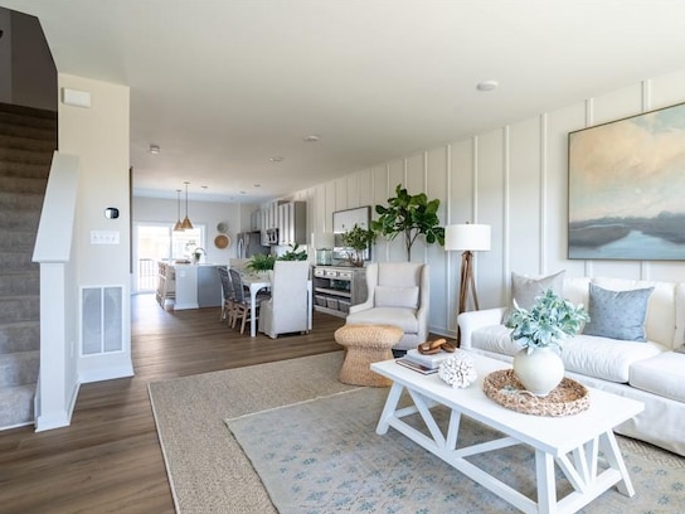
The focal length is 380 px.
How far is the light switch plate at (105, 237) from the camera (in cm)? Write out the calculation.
Opposite edges: (90, 237), (119, 237)
Real span ≈ 25.5 cm
Apparent span = 119 - 90 = 29 px
Depth = focal length * real span / apparent span = 380 * 25.5 / 29 = 334.1 cm
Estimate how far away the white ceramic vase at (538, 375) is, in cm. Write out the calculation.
Opposite edges: (512, 369), (564, 369)
Real span ≈ 23.0 cm
Apparent span = 564 - 512 = 52 px
Depth = focal length * real span / apparent span = 380 * 23.0 / 52 = 168.1 cm
